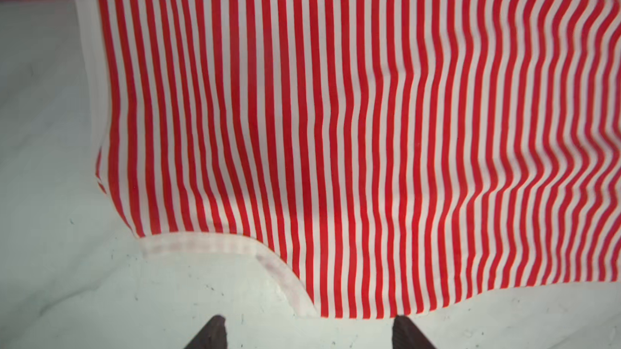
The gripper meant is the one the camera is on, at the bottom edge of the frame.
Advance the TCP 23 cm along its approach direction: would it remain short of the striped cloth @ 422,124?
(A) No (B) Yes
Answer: (A) No
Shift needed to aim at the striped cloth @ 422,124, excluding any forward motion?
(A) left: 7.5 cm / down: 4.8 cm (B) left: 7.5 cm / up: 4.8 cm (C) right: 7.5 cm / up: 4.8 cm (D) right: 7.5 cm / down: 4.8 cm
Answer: (C) right: 7.5 cm / up: 4.8 cm
